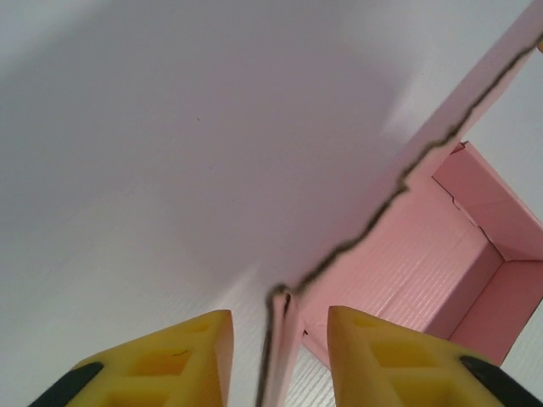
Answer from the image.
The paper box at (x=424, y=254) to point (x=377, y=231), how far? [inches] approx. 1.6 in
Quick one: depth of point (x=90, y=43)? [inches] approx. 7.7 in
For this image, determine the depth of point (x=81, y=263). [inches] approx. 7.2 in
